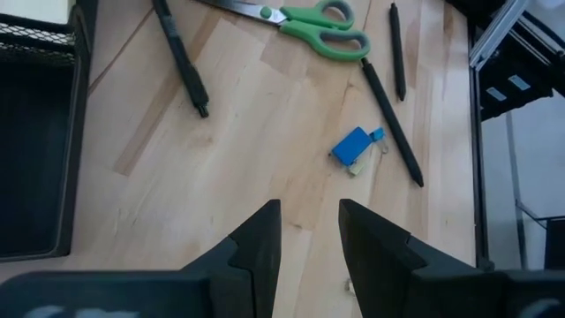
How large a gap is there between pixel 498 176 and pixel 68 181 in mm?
2415

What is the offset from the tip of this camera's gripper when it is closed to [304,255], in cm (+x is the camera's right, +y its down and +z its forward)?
(0.4, 4.9, 9.9)

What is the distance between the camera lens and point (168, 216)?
0.18 meters

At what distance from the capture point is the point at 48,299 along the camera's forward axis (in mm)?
36

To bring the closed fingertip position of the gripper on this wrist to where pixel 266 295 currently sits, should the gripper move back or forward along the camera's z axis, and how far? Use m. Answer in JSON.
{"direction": "back", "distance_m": 0.036}

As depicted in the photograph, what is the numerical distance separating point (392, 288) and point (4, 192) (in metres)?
0.19

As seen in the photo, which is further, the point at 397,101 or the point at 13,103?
the point at 397,101

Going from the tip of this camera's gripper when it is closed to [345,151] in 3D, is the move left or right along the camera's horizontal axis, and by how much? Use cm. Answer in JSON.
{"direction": "right", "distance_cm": 4.2}

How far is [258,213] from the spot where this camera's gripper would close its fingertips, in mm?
26

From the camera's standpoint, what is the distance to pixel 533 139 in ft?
7.78

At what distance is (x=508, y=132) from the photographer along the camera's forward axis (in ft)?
7.26

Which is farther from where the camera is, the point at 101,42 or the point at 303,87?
the point at 303,87

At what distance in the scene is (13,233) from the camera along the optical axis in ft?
0.47

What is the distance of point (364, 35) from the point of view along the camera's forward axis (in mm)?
305

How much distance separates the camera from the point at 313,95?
0.26m

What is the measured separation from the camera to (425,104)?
13.11 inches

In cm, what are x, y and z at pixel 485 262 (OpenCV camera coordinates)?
(20.3, 10.2, 28.6)

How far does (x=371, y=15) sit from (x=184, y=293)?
380 mm

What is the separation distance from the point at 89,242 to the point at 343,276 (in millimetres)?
170

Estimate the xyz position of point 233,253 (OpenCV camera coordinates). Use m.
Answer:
(-0.012, 0.021, 0.065)

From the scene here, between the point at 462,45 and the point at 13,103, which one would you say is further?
the point at 462,45

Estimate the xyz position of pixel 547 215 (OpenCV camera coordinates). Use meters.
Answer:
(1.935, 0.393, 2.082)

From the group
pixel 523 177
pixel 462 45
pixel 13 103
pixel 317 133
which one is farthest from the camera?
pixel 523 177

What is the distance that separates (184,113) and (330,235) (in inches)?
5.61

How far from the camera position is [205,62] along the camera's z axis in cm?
22.3

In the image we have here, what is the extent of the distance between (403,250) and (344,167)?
187 mm

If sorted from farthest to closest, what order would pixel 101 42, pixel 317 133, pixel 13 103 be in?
pixel 317 133 > pixel 101 42 > pixel 13 103
